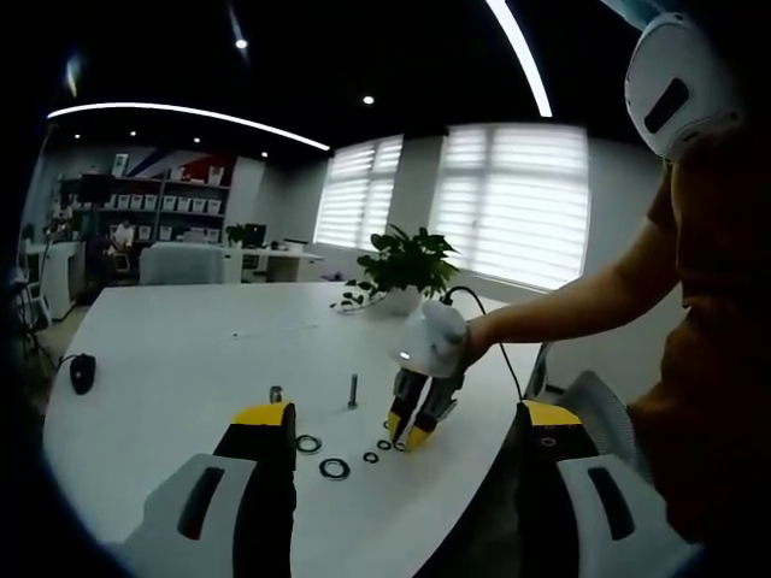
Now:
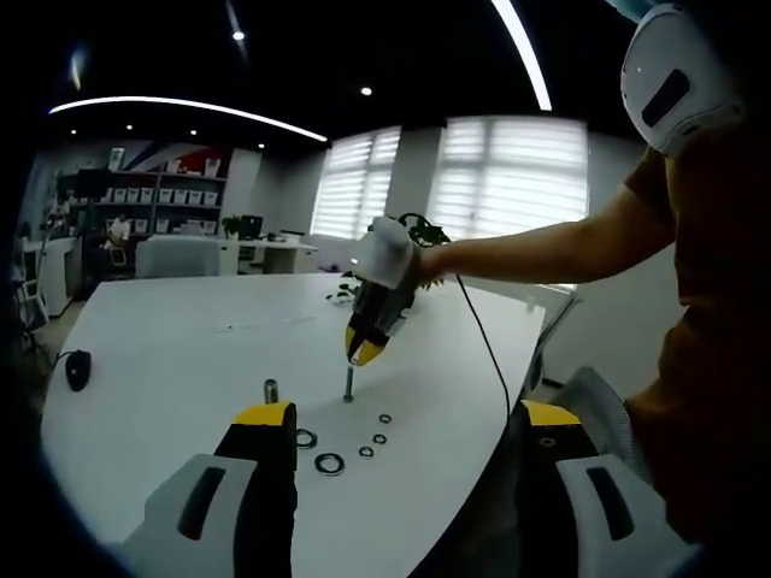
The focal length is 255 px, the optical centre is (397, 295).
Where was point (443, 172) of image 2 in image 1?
[445, 180]
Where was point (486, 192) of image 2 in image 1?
[488, 199]
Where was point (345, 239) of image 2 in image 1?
[348, 247]
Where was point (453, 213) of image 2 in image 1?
[456, 221]
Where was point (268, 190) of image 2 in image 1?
[271, 198]
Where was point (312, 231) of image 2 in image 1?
[315, 240]
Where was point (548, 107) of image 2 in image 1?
[549, 114]
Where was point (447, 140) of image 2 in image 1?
[449, 148]
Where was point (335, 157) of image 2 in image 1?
[338, 165]
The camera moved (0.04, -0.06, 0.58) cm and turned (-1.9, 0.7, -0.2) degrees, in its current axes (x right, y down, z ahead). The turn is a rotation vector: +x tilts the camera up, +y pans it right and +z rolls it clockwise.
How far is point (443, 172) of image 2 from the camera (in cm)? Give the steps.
Match in image 1: (445, 180)
Lens distortion: too large to triangulate
Estimated depth ≈ 259.1 cm
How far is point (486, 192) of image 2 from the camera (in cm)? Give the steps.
Match in image 1: (488, 199)
Lens distortion: too large to triangulate
Estimated depth ≈ 232.7 cm
